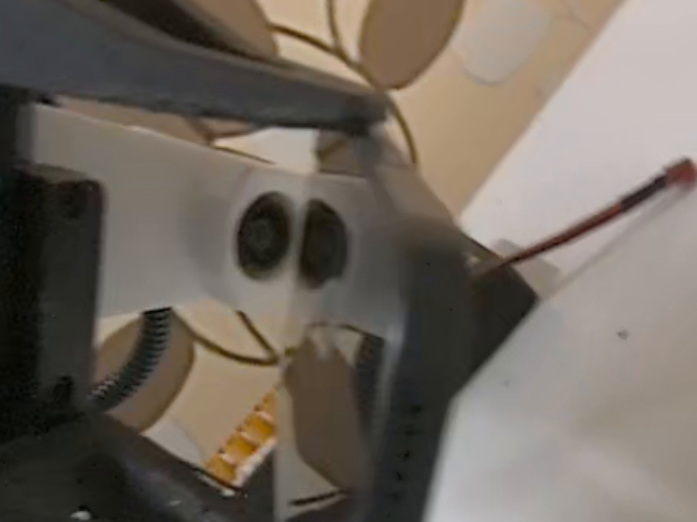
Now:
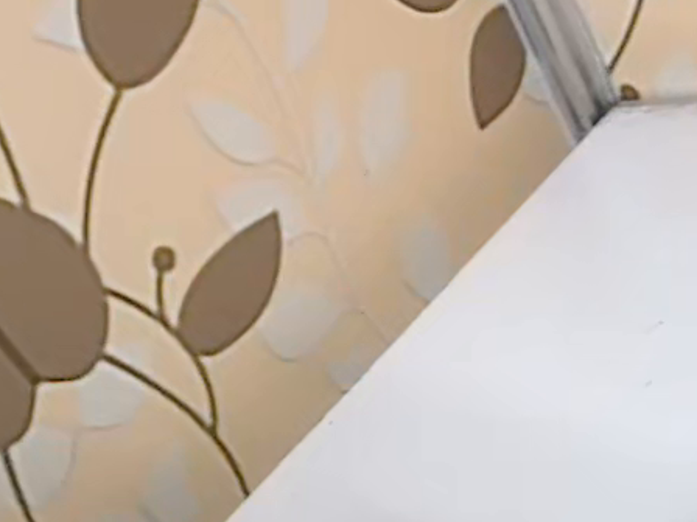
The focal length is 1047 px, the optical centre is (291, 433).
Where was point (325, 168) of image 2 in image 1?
out of view
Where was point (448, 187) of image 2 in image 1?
out of view
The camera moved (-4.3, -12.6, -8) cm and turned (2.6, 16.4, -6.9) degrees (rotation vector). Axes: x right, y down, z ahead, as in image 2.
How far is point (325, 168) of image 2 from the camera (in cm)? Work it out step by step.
Match in image 1: out of view, so can't triangulate
Depth by eye ≈ 77.0 cm
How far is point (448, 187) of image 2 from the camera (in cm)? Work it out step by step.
Match in image 1: out of view, so can't triangulate
Depth by eye ≈ 82.6 cm
